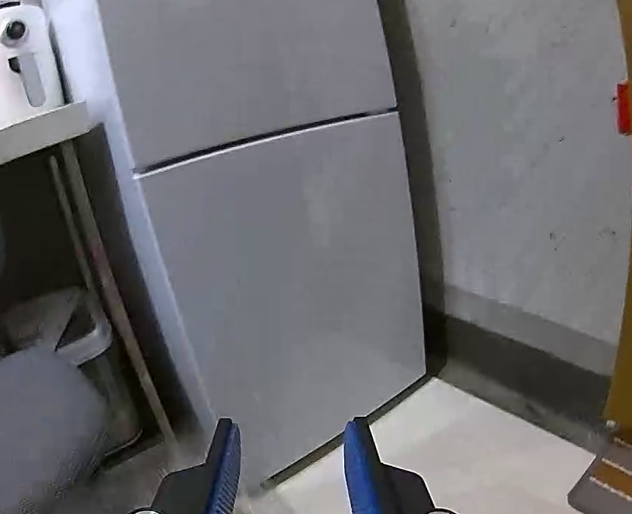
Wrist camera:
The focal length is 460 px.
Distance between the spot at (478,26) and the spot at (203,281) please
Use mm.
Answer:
That's roughly 643 millimeters.
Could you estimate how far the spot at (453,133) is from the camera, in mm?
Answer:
About 860 millimeters.
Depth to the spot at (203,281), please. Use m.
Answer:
I'd say 0.651 meters.
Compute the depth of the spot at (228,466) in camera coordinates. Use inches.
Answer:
About 3.8 inches from the camera.
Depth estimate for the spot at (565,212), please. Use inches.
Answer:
It's about 28.5 inches away.
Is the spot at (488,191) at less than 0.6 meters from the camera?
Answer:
No
